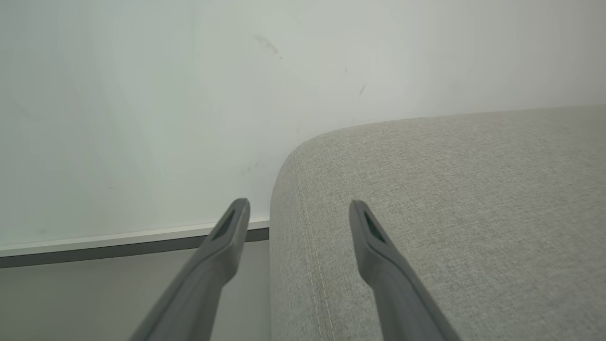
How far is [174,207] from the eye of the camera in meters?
0.546

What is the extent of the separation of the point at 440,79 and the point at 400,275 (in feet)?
1.653

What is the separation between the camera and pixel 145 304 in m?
0.483

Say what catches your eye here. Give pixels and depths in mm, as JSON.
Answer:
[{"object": "white wall", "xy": [178, 87], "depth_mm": 426}]

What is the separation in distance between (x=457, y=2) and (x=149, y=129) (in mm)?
557

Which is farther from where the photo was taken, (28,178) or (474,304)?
(28,178)

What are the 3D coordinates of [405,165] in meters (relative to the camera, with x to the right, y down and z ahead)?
(0.094, -0.004, 0.233)

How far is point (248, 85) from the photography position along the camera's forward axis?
1.441 ft

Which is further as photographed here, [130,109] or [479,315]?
[130,109]

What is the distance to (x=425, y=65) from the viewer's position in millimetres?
458

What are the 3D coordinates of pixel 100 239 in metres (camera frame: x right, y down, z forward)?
(-0.465, 0.158, 0.553)

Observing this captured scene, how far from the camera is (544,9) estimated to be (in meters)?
0.424

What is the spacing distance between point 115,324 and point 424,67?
2.460 ft

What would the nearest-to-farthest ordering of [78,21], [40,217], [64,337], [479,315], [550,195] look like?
[479,315] < [550,195] < [78,21] < [64,337] < [40,217]

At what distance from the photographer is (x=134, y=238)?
1.839ft

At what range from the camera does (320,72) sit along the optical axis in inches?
17.47

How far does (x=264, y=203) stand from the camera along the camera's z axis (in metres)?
0.571

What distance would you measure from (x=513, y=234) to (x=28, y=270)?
90.2cm
